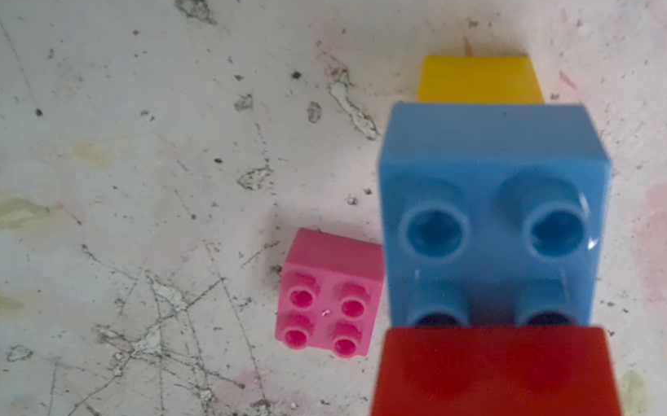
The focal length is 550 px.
From the lens, the spot at pixel (574, 247) is about 6.9cm away.
Judging by eye, the spot at pixel (483, 40) is 15.4cm from the camera.
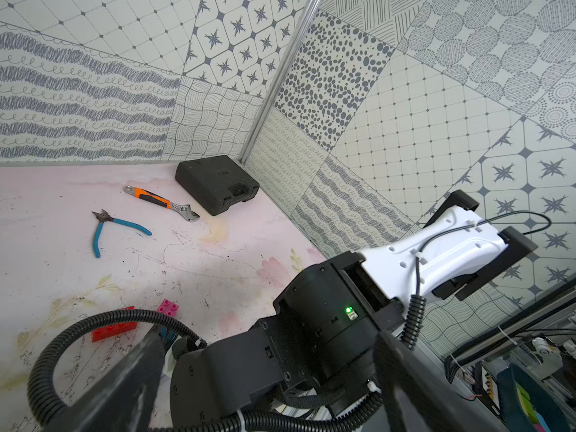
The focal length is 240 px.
From the lens, the spot at pixel (100, 250) is about 46.2cm away.
Judging by eye, the spot at pixel (186, 135) is 80.3cm from the camera.
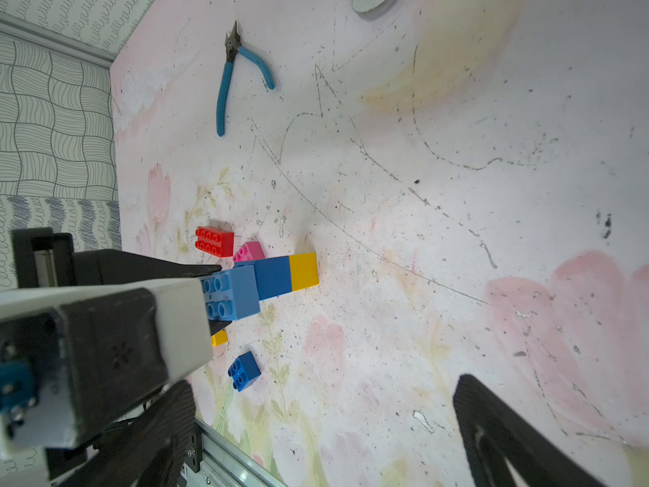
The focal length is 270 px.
From the lens, the spot at pixel (475, 104) is about 18.6cm away.
Judging by eye, the spot at pixel (272, 29) is 30.4cm from the camera.
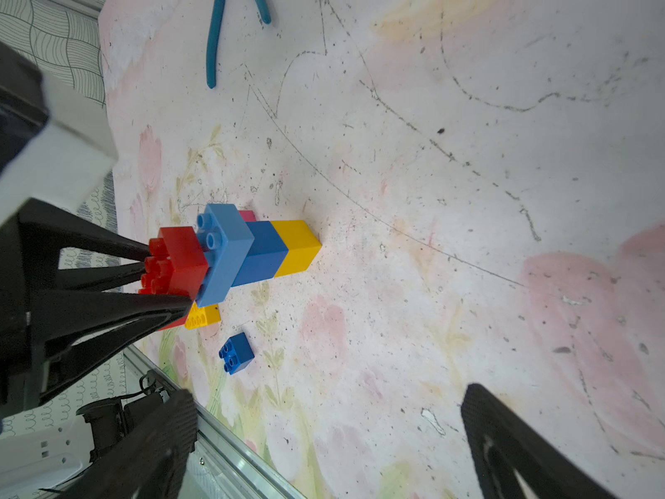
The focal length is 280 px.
From the lens, the spot at pixel (291, 122) is about 25.3cm away.
Judging by eye, the spot at pixel (400, 189) is 19.3cm from the camera.
